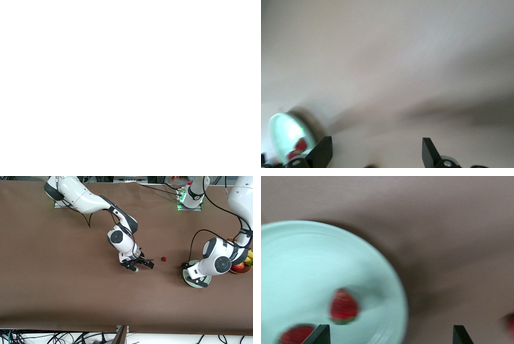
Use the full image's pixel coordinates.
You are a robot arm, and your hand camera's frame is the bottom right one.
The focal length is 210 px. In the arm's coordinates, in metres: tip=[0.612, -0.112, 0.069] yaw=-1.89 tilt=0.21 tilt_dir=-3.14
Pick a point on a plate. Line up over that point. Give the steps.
Plate: at (280, 259)
Going straight down, the gripper lands at: (391, 295)
Gap right in the picture ≈ -0.113 m
Gap up in the picture ≈ 0.040 m
Picture right, in the arm's axes = (cos(yaw), sin(yaw)) = (cos(-1.89), sin(-1.89)) = (-0.314, -0.949)
Picture up, in the arm's axes = (-sin(yaw), cos(yaw)) = (0.949, -0.314)
Move = gap right × picture right + gap up × picture up = -0.113 × (-0.314, -0.949) + 0.040 × (0.949, -0.314) = (0.073, 0.095) m
Target = tip + move = (0.612, -0.112) + (0.073, 0.095) = (0.685, -0.017) m
Distance to move = √(0.073² + 0.095²) = 0.120 m
Lined up to begin with (within 0.02 m)? 0.120 ≥ 0.02, so no
